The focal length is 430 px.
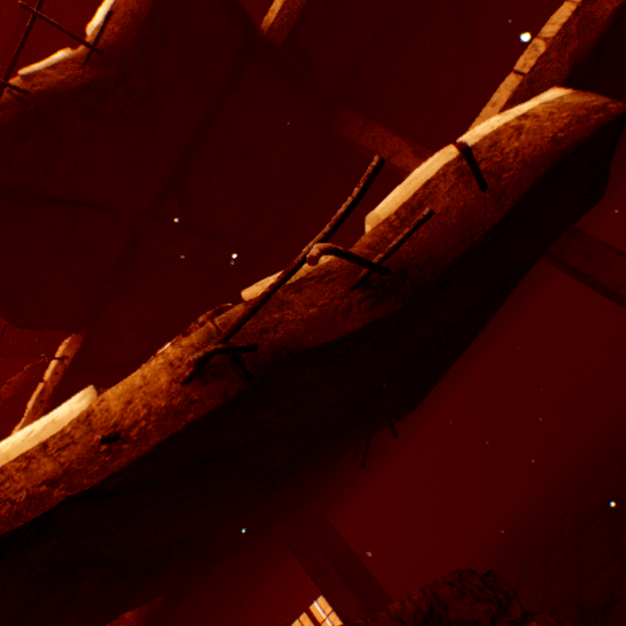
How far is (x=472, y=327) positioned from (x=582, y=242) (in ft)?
7.56

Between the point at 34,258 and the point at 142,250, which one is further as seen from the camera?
the point at 142,250

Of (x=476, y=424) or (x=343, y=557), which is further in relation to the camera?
(x=476, y=424)

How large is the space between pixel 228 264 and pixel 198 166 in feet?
6.18

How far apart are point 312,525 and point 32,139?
575 centimetres

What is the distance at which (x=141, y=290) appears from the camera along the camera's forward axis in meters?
5.74

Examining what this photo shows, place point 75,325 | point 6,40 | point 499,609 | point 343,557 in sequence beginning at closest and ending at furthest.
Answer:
point 499,609
point 75,325
point 343,557
point 6,40

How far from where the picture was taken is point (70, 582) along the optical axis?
2578mm

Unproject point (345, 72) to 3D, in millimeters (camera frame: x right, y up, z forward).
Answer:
(424, 3237, 5533)

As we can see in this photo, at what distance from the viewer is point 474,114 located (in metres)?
9.33

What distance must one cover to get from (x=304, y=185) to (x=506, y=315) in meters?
5.43

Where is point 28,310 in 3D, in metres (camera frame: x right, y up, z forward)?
(-3.07, 0.03, 4.37)

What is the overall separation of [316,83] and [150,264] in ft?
10.5

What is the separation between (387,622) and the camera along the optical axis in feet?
7.83

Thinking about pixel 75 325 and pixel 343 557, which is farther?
pixel 343 557

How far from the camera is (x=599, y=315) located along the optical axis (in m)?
11.3

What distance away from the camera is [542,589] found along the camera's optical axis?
5642mm

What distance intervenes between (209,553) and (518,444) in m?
9.62

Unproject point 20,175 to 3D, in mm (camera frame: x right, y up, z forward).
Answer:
(-2394, 1123, 3214)

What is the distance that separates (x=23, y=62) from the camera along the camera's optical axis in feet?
25.3

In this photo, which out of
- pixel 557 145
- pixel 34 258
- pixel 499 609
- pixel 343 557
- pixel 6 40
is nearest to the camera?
pixel 557 145

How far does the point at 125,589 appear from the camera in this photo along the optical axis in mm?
3345

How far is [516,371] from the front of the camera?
12.1 meters
